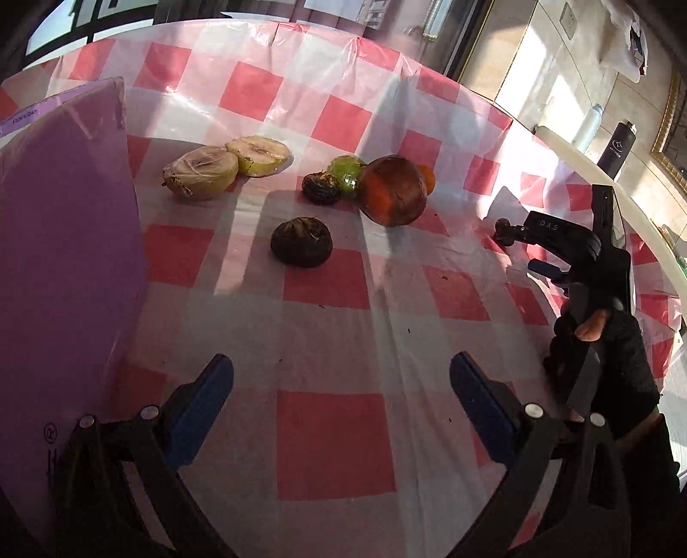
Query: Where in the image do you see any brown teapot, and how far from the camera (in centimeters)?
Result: not in this picture
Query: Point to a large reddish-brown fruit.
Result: 392,189
